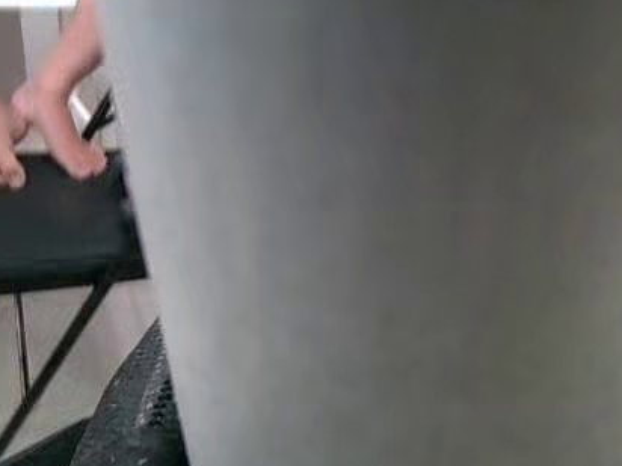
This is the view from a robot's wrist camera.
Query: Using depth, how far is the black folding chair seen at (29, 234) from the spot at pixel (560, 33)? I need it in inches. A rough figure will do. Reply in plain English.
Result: I'd say 37 inches.
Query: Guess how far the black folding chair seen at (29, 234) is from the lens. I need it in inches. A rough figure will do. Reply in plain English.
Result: I'd estimate 35 inches.
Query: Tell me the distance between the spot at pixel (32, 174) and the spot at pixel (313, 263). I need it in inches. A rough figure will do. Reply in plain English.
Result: Around 41 inches, point to point.
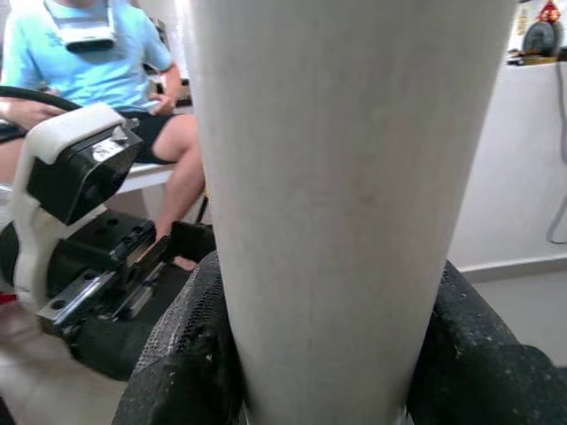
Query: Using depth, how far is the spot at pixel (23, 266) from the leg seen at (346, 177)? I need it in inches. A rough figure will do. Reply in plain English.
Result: I'd say 7 inches.
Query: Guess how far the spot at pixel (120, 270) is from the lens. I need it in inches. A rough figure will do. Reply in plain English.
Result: I'd estimate 7 inches.
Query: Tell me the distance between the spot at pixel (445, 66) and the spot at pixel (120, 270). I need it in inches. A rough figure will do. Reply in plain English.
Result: Around 7 inches, point to point.
